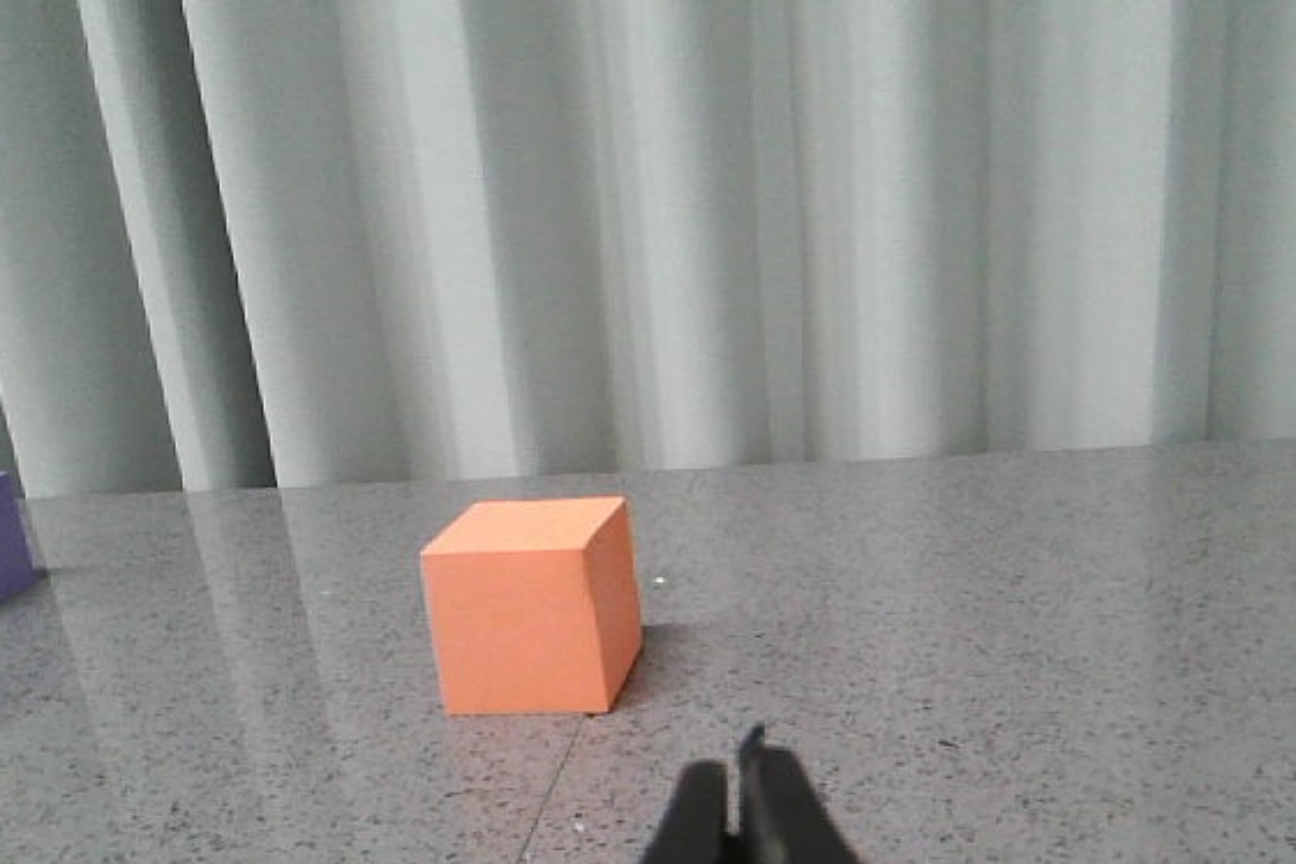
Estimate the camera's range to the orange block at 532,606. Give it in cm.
39
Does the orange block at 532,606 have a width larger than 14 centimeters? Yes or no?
no
